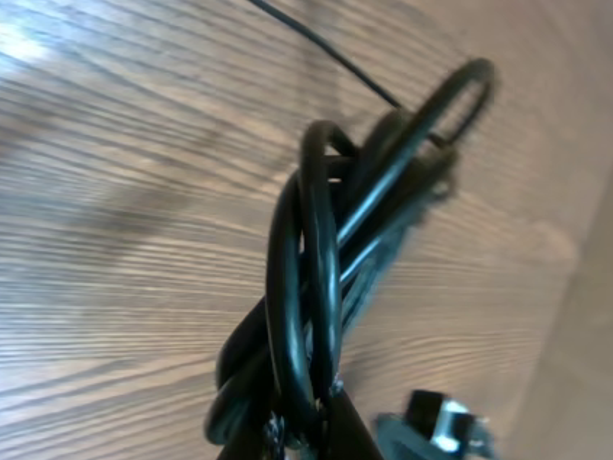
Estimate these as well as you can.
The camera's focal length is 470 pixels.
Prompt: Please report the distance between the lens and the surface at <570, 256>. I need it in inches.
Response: 30.5 inches, roughly.

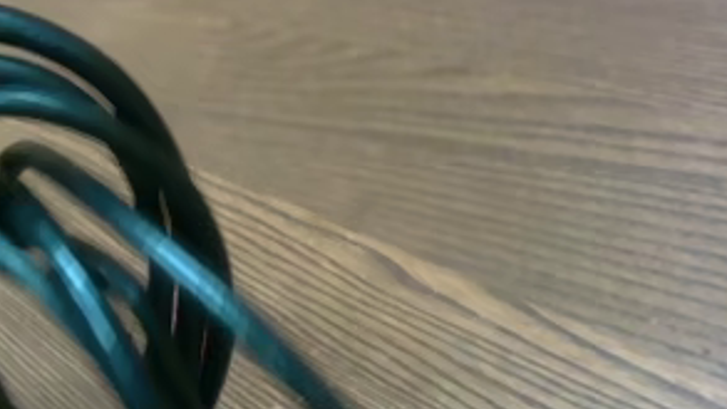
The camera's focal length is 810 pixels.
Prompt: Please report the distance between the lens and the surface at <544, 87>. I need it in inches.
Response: 17.1 inches, roughly.

